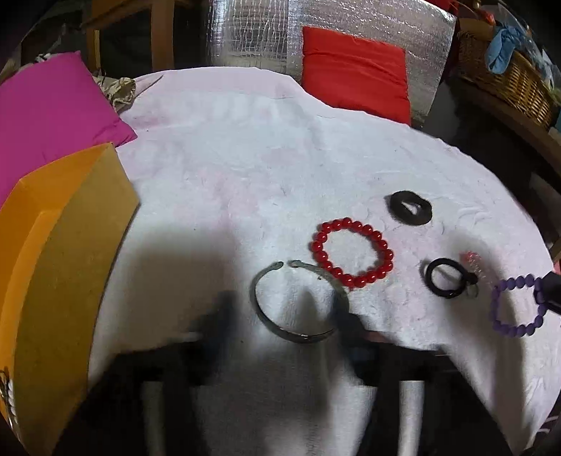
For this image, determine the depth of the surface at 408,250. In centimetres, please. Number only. 16.5
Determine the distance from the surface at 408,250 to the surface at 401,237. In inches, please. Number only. 0.5
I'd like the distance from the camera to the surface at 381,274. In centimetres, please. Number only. 14.5
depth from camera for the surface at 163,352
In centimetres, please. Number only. 7.0
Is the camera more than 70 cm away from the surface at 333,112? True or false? false
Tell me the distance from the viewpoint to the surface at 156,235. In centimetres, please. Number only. 15.2
